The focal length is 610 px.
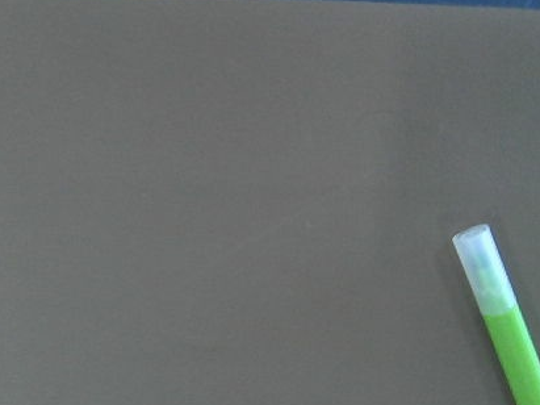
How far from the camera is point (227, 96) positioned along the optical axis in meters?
0.258

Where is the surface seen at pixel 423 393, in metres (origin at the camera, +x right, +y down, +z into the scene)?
(0.070, 0.088, 0.278)

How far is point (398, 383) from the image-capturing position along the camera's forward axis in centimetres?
27.6

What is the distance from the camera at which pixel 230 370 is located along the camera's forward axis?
0.268m

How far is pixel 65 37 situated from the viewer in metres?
0.250

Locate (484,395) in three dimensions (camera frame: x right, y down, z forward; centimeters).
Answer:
(9.9, 8.9, 28.1)

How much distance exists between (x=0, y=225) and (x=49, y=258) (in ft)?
0.079

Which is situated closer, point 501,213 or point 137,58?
point 137,58

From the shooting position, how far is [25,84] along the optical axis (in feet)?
0.819

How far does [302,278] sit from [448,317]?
0.069m

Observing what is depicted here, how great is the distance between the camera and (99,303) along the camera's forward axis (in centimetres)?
26.0

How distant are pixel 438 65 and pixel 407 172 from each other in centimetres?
4.7

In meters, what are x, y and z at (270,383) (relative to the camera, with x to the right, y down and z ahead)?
(0.000, 0.081, 0.271)

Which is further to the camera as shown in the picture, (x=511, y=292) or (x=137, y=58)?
(x=511, y=292)

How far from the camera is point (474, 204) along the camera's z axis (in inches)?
10.71

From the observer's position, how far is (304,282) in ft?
0.879

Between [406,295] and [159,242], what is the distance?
112mm

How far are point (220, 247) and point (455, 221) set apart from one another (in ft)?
0.341

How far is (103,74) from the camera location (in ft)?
0.827

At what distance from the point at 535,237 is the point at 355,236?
0.266 feet
